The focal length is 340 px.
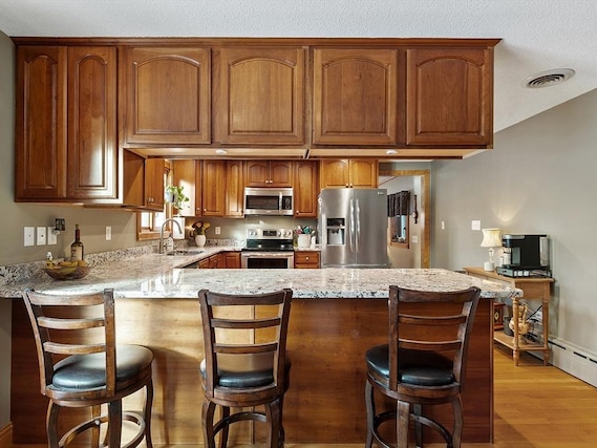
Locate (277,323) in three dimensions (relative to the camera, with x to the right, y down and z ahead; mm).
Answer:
(-88, 418, 1442)

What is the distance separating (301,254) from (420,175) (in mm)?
2506

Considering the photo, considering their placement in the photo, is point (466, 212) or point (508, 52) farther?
point (466, 212)

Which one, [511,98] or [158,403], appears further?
[511,98]

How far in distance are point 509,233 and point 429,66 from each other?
2.49 m

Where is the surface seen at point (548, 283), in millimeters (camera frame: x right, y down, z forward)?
(2248, 539, 3129)

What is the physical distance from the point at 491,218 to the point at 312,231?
2411 millimetres

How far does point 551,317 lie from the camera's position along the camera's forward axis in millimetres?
3245

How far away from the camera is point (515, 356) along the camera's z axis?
3149 millimetres

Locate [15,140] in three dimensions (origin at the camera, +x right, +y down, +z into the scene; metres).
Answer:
(-1.72, -0.51, 2.07)

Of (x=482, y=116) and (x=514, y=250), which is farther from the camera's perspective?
(x=514, y=250)

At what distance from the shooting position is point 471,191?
4521 millimetres

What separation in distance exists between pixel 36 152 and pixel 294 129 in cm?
158

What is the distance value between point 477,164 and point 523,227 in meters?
1.14

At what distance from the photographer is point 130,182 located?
2277 mm

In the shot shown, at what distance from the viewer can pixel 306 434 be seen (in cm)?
196

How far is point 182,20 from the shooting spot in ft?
6.24

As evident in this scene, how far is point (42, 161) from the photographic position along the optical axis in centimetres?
209

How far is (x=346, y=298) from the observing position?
1.91m

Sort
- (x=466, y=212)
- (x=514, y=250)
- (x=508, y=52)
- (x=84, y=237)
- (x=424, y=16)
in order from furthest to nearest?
(x=466, y=212) → (x=514, y=250) → (x=84, y=237) → (x=508, y=52) → (x=424, y=16)

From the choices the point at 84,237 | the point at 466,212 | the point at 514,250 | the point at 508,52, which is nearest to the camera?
the point at 508,52

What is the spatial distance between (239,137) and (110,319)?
48.4 inches

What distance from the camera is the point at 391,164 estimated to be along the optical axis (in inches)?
220
